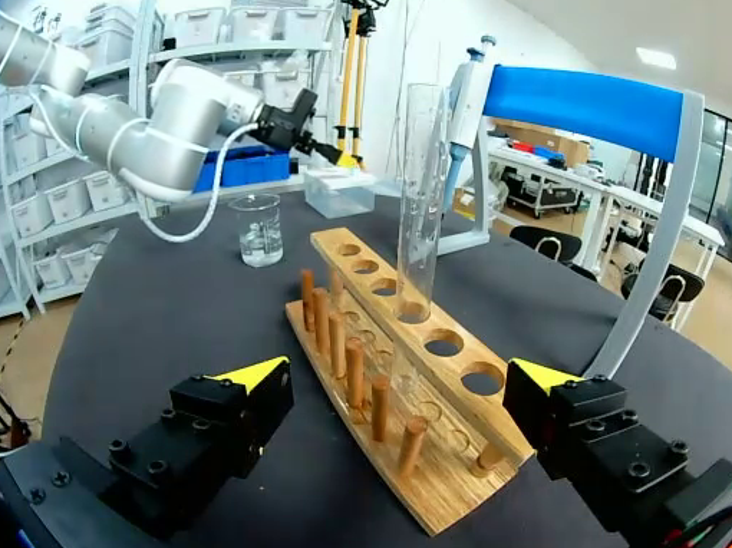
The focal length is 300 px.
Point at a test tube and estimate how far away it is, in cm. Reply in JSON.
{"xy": [425, 165], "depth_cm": 13.2}
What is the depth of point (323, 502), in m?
0.132
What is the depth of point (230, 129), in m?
0.390
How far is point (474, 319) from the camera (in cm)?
31.0
